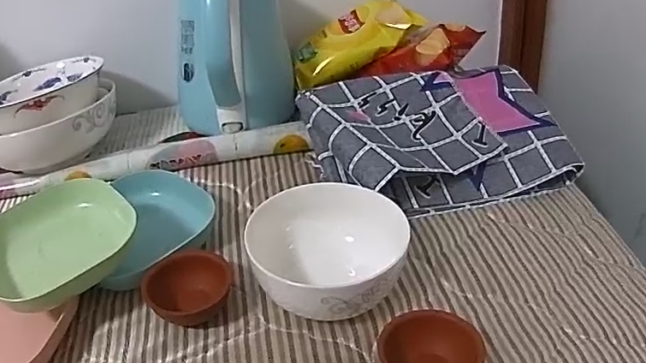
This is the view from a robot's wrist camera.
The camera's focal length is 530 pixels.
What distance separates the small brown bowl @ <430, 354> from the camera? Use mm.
355
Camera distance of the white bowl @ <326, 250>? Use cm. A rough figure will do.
43
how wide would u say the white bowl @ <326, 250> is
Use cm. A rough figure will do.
12
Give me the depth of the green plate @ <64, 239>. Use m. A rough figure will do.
0.43
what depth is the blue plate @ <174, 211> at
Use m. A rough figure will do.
0.50
